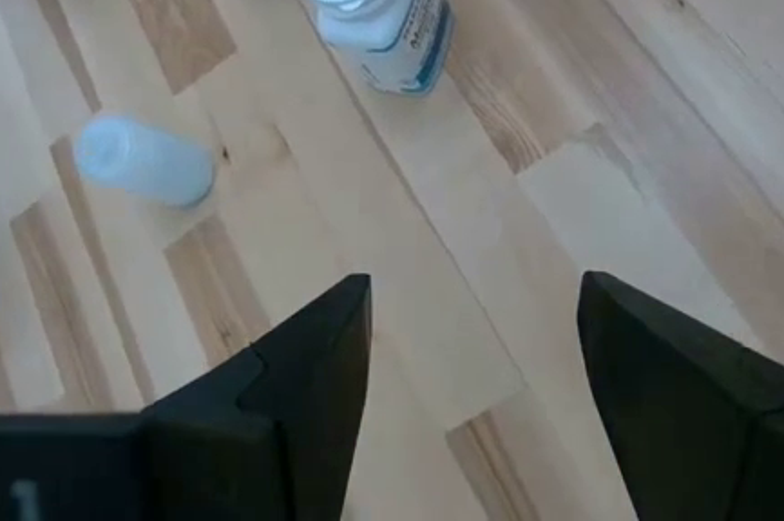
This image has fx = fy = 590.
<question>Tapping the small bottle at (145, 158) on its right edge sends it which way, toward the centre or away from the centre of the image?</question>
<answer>Away from the centre.</answer>
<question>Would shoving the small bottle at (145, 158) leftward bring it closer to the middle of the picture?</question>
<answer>No.</answer>
